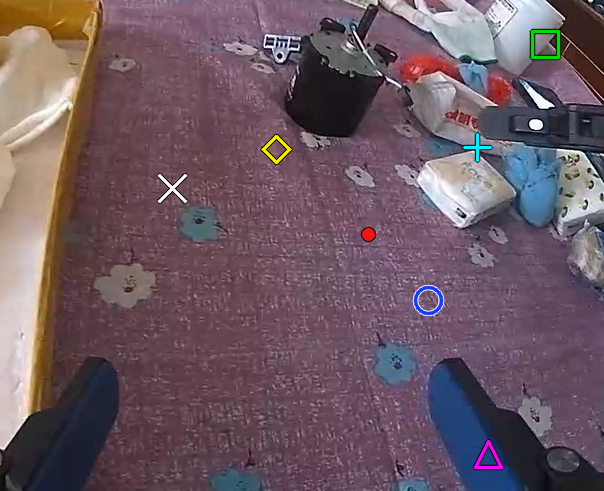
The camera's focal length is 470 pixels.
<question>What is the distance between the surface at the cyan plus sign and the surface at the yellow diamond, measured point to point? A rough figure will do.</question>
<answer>The distance is about 18 cm.</answer>
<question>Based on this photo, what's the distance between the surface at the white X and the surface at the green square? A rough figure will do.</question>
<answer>It's about 50 cm.</answer>
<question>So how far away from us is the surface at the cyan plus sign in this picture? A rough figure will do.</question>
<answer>36 cm or so.</answer>
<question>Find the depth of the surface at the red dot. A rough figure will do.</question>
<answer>The camera is 26 cm from the surface at the red dot.</answer>
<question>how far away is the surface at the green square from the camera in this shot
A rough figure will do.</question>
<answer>49 cm from the camera.</answer>
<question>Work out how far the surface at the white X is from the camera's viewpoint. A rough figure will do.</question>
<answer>Roughly 24 cm.</answer>
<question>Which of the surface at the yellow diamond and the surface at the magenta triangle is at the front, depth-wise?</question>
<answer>The surface at the magenta triangle, by the look of it.</answer>
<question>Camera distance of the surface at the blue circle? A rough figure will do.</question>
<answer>It's 24 cm away.</answer>
